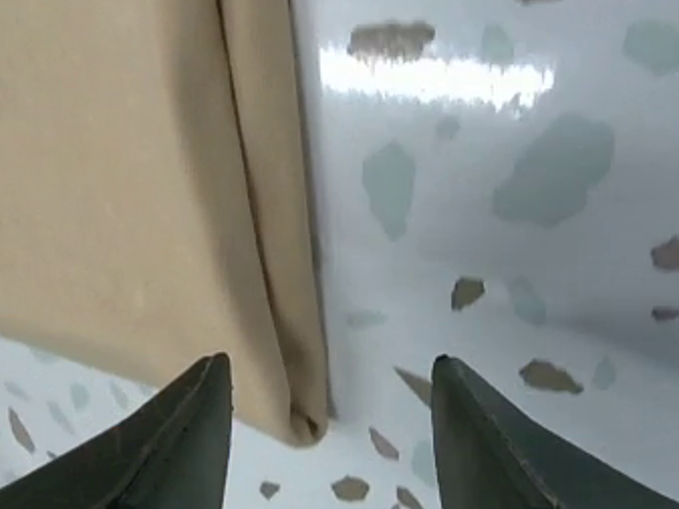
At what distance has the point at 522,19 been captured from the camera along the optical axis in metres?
0.139

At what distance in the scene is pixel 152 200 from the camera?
0.189m

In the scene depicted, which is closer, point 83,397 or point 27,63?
point 27,63

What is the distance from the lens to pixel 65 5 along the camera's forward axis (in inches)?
7.41

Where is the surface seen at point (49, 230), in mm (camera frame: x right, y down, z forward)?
(-81, -7, 220)

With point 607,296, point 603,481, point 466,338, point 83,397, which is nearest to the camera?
point 603,481

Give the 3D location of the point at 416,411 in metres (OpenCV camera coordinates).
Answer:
(0.019, 0.038, 0.192)

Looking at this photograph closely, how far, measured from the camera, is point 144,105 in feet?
0.580

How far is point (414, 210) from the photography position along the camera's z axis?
16.8 centimetres

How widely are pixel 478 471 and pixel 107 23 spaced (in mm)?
131

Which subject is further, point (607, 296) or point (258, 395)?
point (258, 395)

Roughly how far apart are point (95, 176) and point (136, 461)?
4.99 inches

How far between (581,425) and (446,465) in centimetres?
4.5

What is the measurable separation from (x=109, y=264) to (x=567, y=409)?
0.395ft

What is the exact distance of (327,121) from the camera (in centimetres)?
17.0

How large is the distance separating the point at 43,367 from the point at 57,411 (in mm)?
20

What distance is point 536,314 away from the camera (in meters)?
0.163

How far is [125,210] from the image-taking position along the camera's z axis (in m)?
0.199

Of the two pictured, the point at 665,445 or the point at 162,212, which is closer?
the point at 665,445

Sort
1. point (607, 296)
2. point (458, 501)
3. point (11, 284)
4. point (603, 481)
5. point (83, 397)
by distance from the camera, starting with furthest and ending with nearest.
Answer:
point (83, 397) > point (11, 284) > point (607, 296) > point (458, 501) > point (603, 481)

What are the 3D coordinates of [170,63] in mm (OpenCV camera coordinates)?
(-35, -39, 163)

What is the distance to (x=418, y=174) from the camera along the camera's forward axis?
0.163 m

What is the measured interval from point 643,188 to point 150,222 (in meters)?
0.113
